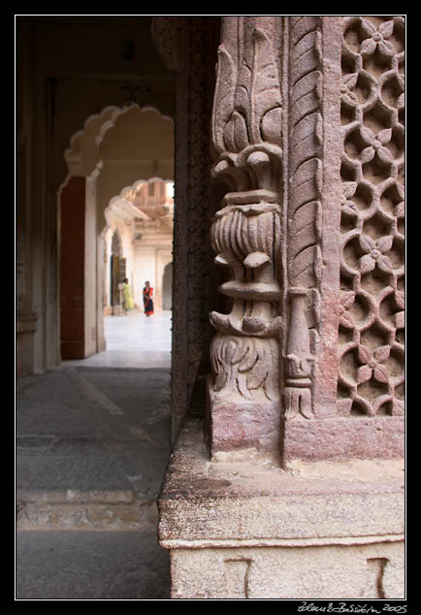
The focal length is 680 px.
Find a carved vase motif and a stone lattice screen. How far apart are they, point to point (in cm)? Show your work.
Carved vase motif: pixel (247, 210), depth ≈ 127.2 cm
Stone lattice screen: pixel (372, 217), depth ≈ 130.4 cm
Difference in the image plane ≈ 24.3 cm
Depth difference = 130.4 − 127.2 = 3.2 cm
Straight-line distance = √(difference in the image plane² + depth difference²) = √(24.3² + 3.2²) = 24.5 cm
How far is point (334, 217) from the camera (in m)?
1.257
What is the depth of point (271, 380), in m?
1.296
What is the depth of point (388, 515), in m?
1.162
